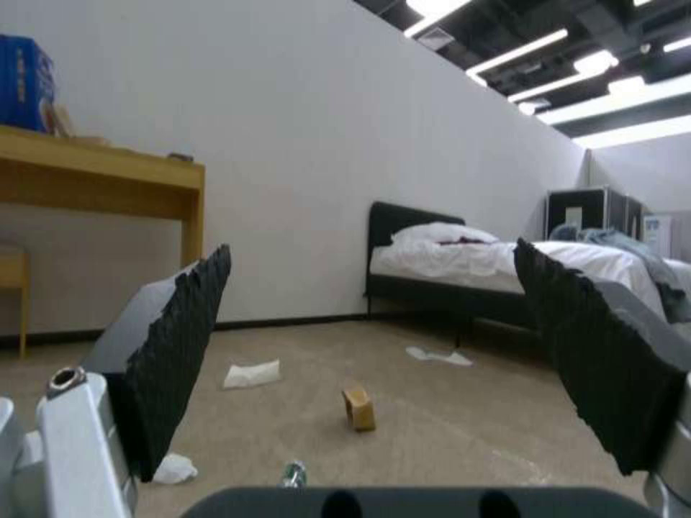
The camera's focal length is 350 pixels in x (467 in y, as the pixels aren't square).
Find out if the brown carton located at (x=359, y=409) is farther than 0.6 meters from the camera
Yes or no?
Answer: yes
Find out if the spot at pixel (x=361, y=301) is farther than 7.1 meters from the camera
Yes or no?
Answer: no
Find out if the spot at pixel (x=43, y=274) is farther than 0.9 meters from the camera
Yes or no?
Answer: yes
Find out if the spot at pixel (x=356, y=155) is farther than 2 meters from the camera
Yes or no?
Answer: yes
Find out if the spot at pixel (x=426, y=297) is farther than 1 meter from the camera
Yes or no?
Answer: yes
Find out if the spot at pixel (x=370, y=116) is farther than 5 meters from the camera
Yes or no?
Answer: no
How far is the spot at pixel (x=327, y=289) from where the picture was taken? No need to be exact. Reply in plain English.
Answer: 2.9 meters, roughly.
